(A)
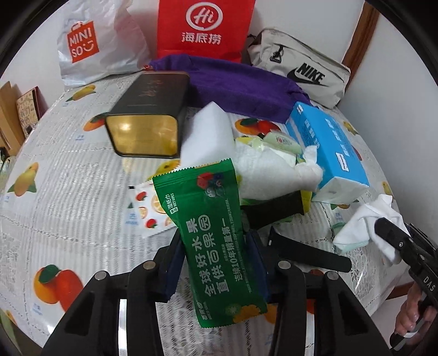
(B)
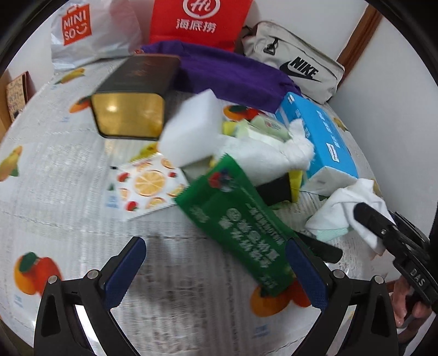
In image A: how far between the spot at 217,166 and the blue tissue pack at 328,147 Around 0.155 m, point to point.
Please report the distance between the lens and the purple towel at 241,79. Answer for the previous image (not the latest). Roughly 0.346 m from the viewpoint.
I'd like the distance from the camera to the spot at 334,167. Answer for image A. Estimated at 0.154 m.
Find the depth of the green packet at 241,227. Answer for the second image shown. Somewhere near 0.120 m.
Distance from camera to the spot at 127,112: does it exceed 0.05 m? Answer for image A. Yes
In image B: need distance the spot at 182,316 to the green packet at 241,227 Around 0.084 m.
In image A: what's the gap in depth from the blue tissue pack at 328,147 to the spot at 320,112 Around 0.047 m deeper.
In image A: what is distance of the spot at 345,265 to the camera Estimated at 0.143 m.
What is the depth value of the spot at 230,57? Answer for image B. It's roughly 0.328 m from the lens.
